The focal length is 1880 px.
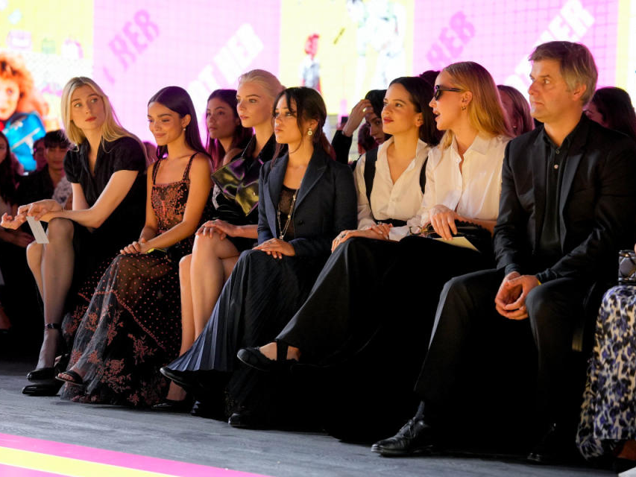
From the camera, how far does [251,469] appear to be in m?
5.29

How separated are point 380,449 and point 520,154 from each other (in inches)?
53.6

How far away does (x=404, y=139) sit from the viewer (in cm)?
779

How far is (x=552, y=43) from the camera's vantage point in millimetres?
6577

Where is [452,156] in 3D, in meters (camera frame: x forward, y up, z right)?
(7.26, 0.32, 0.52)

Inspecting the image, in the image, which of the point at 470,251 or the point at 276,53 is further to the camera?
the point at 276,53

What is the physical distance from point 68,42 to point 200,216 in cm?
698

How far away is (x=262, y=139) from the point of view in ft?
28.8

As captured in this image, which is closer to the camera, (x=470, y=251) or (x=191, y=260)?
(x=470, y=251)

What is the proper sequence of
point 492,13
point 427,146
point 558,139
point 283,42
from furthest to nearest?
1. point 283,42
2. point 492,13
3. point 427,146
4. point 558,139

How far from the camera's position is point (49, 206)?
8.96 meters

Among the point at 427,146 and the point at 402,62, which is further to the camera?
the point at 402,62

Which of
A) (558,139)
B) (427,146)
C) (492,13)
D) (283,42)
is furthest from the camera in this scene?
(283,42)

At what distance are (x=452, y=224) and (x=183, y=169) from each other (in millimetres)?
2537

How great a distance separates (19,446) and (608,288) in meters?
1.91

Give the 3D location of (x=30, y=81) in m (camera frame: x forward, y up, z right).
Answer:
(15.32, 1.28, -2.34)

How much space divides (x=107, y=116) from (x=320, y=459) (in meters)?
4.15

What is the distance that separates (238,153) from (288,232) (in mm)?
1246

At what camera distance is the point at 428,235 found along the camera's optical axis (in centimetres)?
693

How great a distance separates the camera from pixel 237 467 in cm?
533

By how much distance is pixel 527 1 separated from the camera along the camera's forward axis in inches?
472

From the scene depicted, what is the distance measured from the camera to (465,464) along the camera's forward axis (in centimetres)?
555

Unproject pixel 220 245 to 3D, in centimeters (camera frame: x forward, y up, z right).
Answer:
(806, -3, -42)
